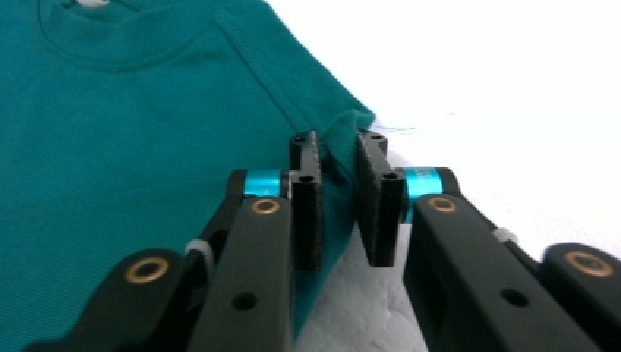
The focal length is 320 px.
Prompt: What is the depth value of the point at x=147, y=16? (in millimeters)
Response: 145

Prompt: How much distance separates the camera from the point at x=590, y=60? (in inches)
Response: 4.6

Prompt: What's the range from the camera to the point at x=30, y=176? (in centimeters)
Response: 11.9

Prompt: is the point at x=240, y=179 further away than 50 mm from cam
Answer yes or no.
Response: yes

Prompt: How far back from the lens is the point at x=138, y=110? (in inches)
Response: 5.1

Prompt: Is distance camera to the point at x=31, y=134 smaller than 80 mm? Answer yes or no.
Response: no

